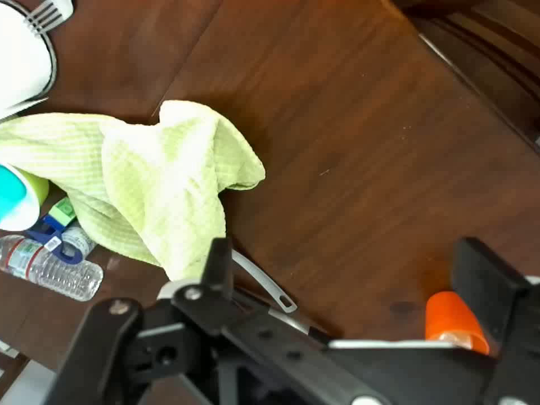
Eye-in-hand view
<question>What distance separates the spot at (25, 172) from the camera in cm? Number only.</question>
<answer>57.2</answer>
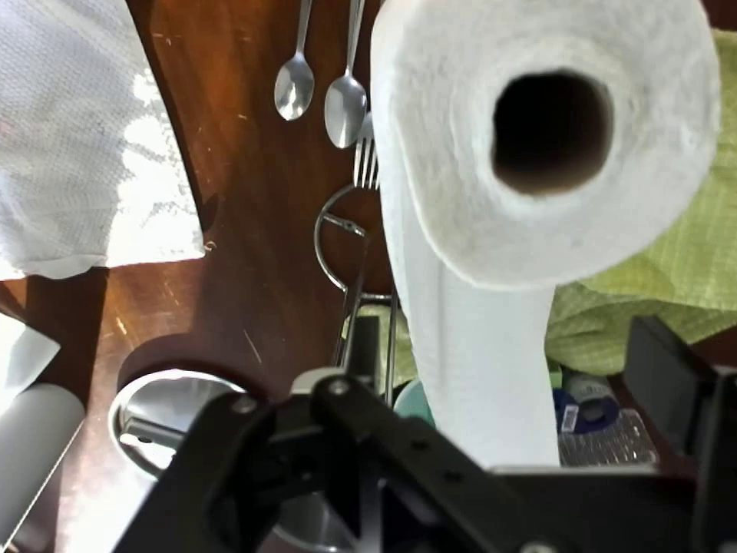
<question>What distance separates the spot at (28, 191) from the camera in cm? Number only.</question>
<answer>51.2</answer>
